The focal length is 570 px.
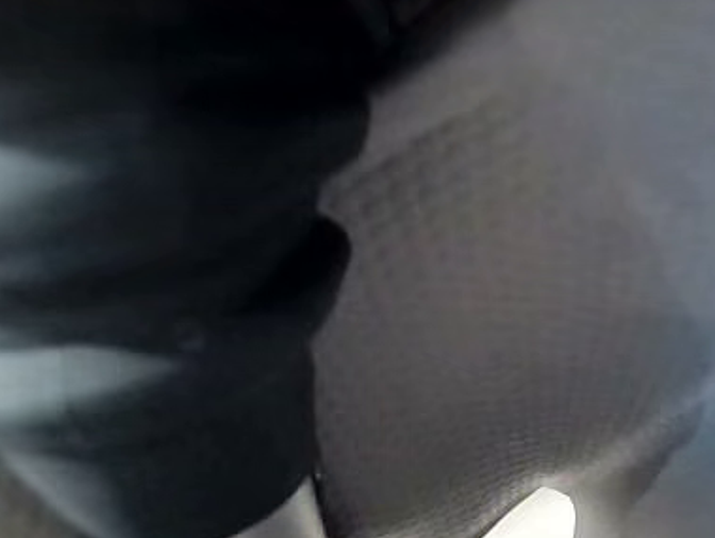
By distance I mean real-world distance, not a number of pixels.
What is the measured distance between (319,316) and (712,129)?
6.5 centimetres

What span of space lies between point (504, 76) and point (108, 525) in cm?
6.7

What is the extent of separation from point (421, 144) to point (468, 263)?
2.0 centimetres

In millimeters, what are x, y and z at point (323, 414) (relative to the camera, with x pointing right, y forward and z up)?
(-5, 85, -22)

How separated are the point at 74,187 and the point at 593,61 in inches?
2.26

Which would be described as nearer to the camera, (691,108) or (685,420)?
(691,108)

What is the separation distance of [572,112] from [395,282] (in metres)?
0.031

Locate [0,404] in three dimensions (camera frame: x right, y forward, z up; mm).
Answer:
(-32, 52, -12)

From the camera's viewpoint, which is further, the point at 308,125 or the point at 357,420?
the point at 357,420

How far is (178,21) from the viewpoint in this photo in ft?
0.143

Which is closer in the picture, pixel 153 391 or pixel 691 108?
pixel 153 391

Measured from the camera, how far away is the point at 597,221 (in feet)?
0.282

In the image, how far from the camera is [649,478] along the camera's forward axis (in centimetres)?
12.8

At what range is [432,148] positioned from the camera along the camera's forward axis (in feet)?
0.232

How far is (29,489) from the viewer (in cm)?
6.4

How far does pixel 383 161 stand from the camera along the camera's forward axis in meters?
0.071

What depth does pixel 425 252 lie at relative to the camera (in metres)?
0.078

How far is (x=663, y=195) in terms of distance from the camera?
8.7 centimetres

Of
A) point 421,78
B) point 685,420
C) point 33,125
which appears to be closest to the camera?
point 33,125

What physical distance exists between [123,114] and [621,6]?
5.4 cm

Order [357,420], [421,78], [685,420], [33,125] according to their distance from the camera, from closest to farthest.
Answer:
1. [33,125]
2. [421,78]
3. [357,420]
4. [685,420]

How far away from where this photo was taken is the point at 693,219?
9.3 centimetres

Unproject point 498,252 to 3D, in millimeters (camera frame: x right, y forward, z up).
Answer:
(21, 83, 2)
